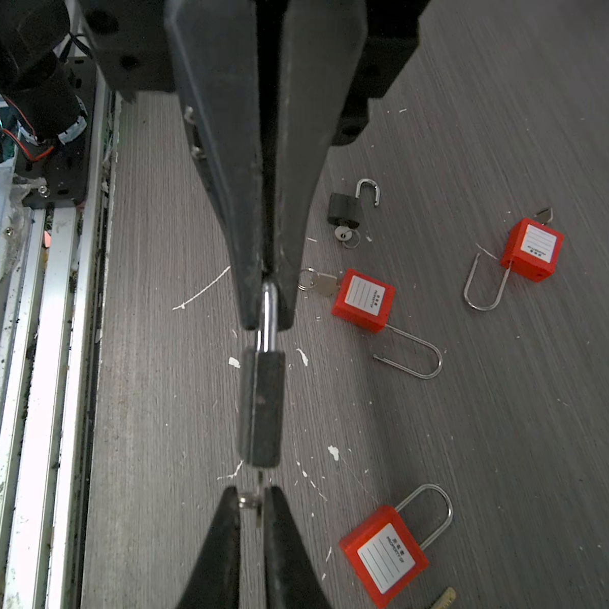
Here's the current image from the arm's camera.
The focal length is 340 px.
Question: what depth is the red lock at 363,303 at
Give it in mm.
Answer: 296 millimetres, roughly.

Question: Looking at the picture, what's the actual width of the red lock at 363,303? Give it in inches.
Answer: About 1.8 inches.

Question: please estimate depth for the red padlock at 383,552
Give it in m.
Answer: It's 0.234 metres away.

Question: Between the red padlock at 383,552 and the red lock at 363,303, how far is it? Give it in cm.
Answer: About 17.2 centimetres apart.

